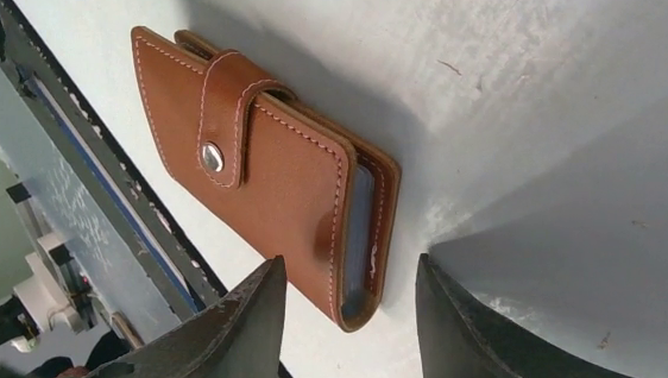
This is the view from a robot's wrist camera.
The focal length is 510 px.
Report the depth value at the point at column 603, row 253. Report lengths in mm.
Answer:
Looks like 102 mm.
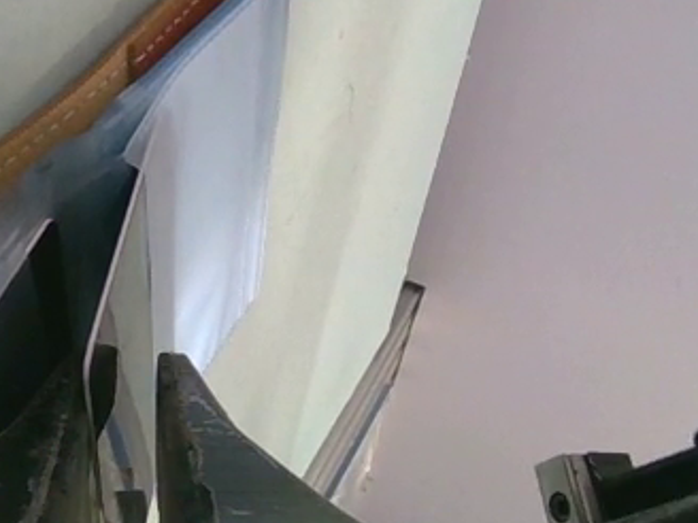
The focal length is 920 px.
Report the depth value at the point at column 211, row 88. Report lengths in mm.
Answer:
Looks like 161 mm.
